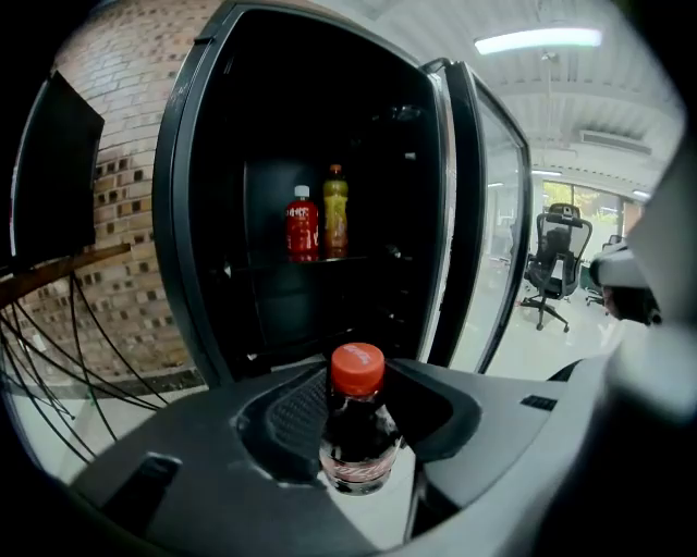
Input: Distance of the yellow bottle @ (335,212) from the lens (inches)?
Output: 15.2 in
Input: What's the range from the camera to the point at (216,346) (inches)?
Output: 5.3 in
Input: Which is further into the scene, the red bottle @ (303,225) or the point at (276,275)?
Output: the point at (276,275)
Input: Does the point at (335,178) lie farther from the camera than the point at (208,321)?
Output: yes
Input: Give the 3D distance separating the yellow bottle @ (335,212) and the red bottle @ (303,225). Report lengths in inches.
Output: 4.2 in
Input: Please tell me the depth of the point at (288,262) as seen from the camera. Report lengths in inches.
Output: 9.6 in
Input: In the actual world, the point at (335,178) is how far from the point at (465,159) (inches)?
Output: 11.3 in
